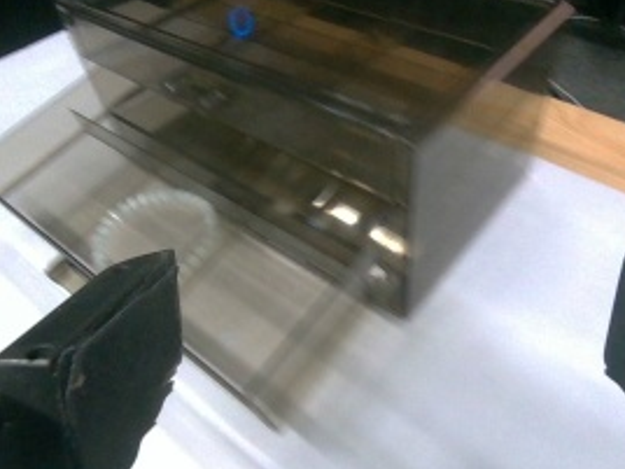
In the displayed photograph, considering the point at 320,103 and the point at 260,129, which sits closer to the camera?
the point at 320,103

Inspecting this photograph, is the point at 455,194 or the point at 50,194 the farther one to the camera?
the point at 50,194

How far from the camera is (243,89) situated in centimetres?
21.8

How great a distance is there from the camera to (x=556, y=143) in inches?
13.71

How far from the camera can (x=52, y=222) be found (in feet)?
1.04

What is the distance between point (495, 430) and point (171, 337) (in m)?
0.16

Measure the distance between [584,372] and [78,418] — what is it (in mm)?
213

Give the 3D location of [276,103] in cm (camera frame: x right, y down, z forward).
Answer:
(-1.4, -5.3, 20.9)

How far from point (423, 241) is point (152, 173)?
19.9cm

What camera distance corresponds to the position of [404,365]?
22.5 cm

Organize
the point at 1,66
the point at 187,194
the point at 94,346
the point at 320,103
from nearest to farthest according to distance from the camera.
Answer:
the point at 94,346
the point at 320,103
the point at 187,194
the point at 1,66

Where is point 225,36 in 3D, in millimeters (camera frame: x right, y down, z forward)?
(-61, -139, 362)

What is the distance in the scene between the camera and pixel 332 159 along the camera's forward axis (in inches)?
8.09

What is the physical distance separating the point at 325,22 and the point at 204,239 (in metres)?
0.15

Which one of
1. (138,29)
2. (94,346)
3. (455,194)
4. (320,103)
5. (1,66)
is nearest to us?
(94,346)

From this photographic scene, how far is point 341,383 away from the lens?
0.22m

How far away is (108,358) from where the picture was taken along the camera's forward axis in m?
0.07

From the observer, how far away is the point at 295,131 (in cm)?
21.2

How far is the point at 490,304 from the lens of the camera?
0.791 feet

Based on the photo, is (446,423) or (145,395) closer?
(145,395)

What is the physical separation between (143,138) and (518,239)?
0.23 metres

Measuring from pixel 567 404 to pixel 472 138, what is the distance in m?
0.12

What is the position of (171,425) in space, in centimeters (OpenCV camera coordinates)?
(-6.1, 8.3, 22.0)
